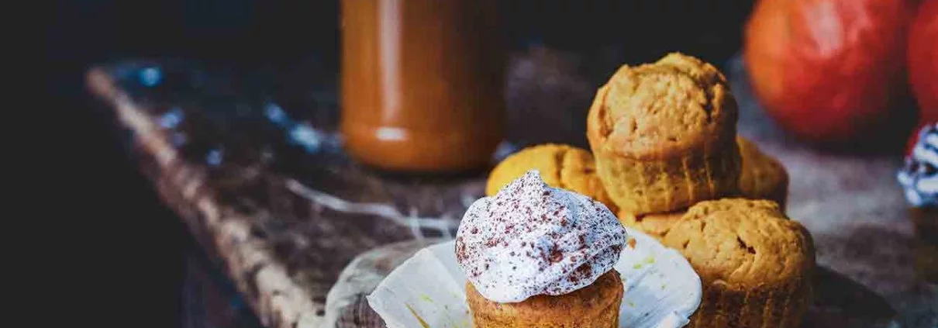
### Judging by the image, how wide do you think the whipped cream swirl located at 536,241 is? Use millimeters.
64

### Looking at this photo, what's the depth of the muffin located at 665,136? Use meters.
0.644

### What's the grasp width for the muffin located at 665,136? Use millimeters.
65

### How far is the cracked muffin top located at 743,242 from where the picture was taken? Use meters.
0.633

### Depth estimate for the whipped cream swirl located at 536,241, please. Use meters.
0.580

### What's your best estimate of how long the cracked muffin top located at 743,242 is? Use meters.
0.060

